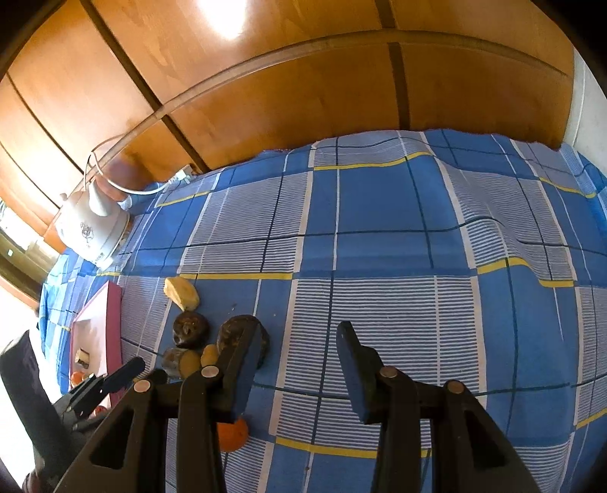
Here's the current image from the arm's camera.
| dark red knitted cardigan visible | No. |
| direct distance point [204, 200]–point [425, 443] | 420 mm. |
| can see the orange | Yes. |
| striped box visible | No. |
